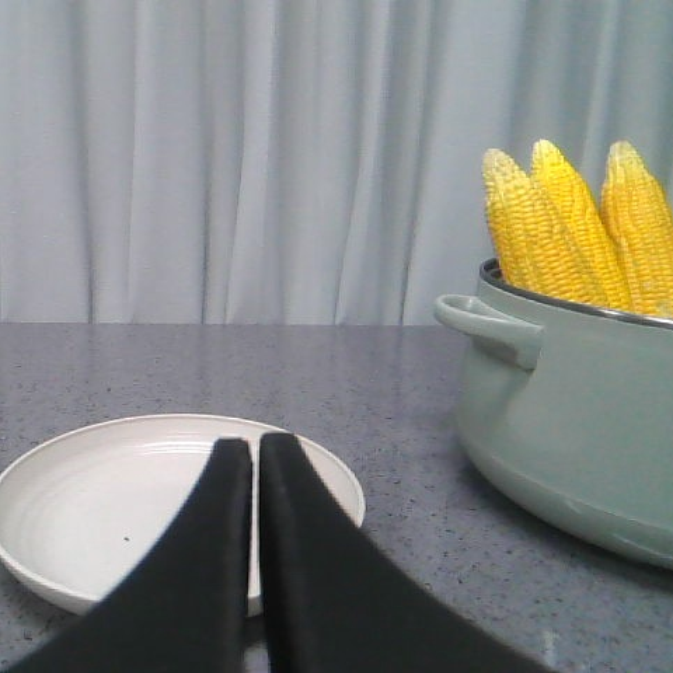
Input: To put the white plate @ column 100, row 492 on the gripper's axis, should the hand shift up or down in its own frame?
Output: down
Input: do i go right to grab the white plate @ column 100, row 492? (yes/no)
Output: no
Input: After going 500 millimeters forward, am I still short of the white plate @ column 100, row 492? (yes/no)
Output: no
